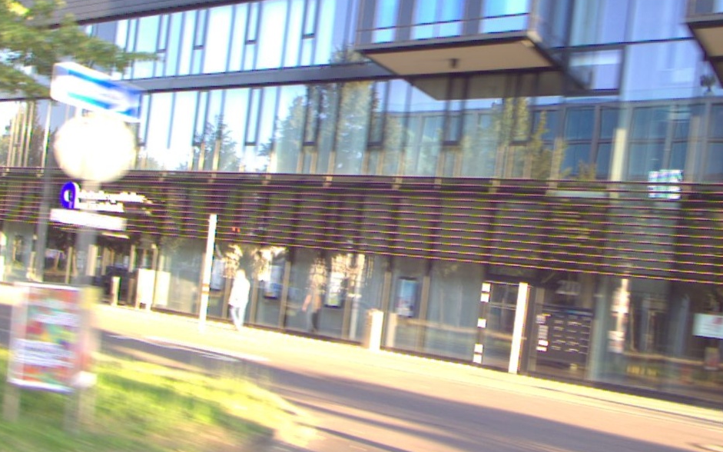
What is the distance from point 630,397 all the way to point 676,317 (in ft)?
7.23

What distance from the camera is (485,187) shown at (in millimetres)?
20600

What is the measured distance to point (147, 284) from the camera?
28218 millimetres

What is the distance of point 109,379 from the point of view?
32.2 ft

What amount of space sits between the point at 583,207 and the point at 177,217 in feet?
51.9

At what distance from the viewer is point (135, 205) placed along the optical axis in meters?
29.1

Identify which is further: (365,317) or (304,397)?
(365,317)

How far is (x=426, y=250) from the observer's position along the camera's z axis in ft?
70.4

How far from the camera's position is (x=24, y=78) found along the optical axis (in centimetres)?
1269

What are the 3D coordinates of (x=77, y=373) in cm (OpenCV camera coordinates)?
(-237, 119, 641)

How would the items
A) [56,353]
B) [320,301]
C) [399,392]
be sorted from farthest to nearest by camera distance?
[320,301] > [399,392] > [56,353]

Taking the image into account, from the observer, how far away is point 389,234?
73.0ft

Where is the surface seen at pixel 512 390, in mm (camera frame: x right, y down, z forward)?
(3226, 3357, 15697)

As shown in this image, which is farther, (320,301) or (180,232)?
(180,232)

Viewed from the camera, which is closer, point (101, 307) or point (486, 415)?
point (486, 415)

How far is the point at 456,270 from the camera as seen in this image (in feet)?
71.4

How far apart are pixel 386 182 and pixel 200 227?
25.2ft

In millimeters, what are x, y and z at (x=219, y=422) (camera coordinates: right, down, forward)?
(-1449, 1934, 7719)

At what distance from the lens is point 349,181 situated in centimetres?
2399

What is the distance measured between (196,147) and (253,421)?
21.0 metres

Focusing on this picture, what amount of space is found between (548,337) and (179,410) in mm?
13503

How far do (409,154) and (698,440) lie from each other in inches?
522

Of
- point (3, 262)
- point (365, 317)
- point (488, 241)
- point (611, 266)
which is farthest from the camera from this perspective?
point (3, 262)
